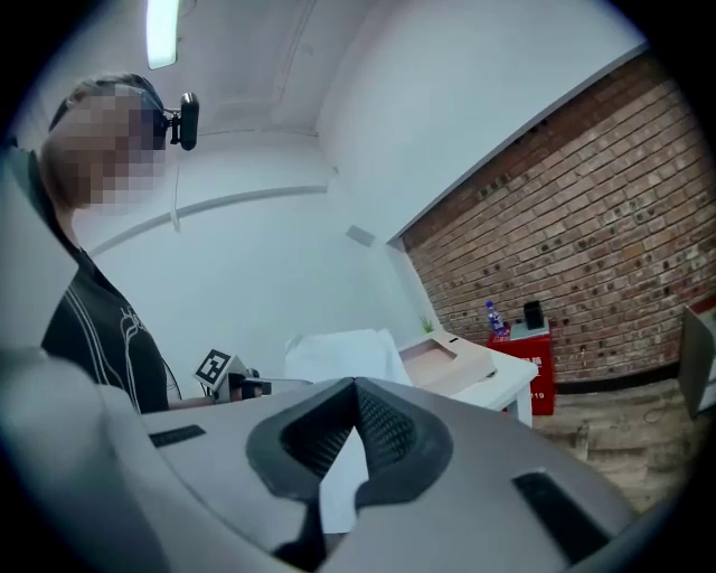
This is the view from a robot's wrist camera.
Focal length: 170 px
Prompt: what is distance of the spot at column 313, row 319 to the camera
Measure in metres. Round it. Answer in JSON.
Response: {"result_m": 1.03}

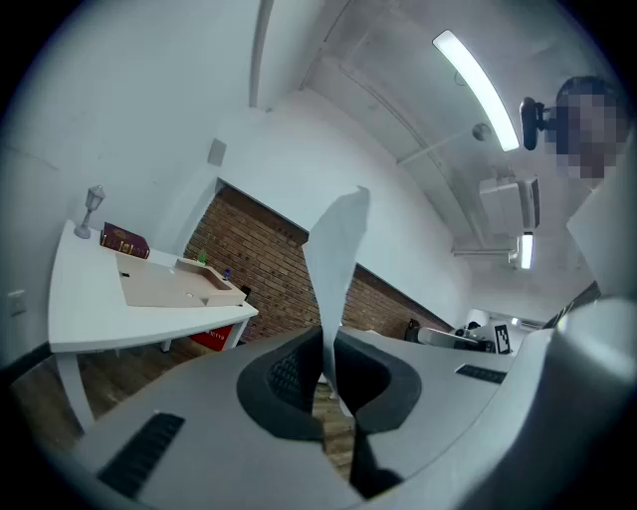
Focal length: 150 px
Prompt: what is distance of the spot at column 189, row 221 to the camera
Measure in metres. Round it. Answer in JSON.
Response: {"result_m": 1.03}

